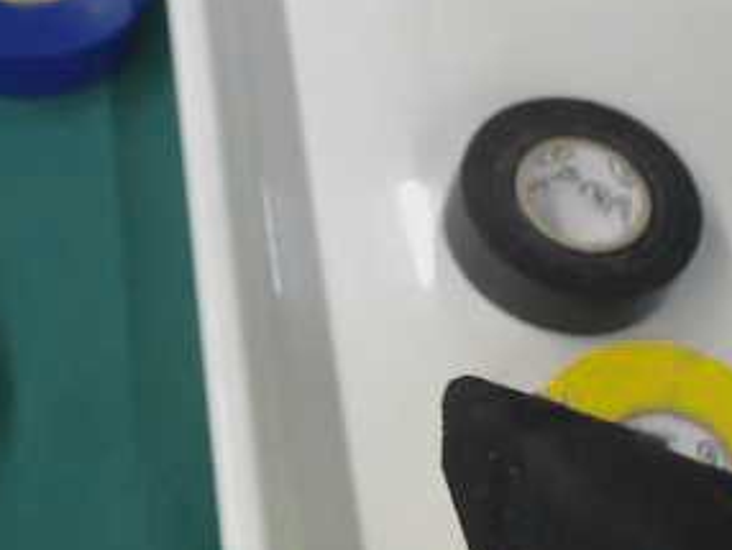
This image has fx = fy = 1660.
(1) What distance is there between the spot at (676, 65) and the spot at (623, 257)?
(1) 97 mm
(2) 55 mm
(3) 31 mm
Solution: (1) 97 mm
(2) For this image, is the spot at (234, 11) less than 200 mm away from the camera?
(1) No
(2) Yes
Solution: (1) No
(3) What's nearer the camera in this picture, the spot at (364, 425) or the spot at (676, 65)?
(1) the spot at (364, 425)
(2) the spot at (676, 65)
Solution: (1) the spot at (364, 425)
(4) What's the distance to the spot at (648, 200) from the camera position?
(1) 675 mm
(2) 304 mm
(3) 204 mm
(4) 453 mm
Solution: (4) 453 mm
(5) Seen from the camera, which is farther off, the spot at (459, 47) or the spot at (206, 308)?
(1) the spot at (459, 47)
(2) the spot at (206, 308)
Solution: (1) the spot at (459, 47)
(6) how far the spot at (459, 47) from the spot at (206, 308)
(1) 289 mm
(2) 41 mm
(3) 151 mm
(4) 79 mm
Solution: (3) 151 mm
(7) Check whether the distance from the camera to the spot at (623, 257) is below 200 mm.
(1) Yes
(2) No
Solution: (2) No
